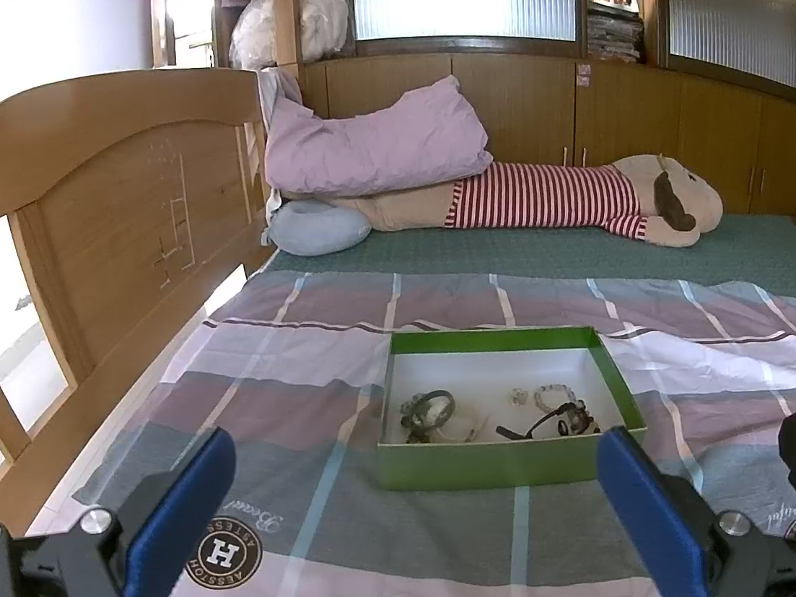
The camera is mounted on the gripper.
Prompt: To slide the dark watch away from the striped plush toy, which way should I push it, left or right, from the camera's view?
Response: left

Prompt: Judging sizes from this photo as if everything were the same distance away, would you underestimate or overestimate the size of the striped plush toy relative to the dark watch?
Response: underestimate

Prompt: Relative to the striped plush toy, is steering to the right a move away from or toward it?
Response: toward

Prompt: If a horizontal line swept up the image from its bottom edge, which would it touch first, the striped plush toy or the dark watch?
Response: the dark watch

